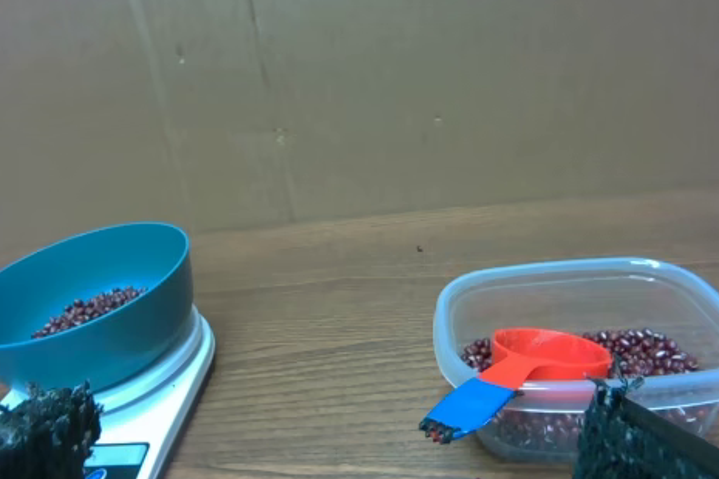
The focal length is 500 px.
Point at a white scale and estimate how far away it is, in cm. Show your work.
Location: (149, 404)
Opposite edges: (101, 392), (179, 428)
Apparent size = sqrt((179 - 101)**2 + (428 - 392)**2) = 86 px
True size ~ 6.1 cm
Depth = focal length * true size / apparent size = 500 * 6.1 / 86 = 35.5 cm
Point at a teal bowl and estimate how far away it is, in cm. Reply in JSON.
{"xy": [124, 255], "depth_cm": 44.6}
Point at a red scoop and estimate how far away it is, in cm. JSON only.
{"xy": [551, 357], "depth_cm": 28.5}
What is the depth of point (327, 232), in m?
0.61
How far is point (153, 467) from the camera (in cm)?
30.5
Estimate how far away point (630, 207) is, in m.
0.55
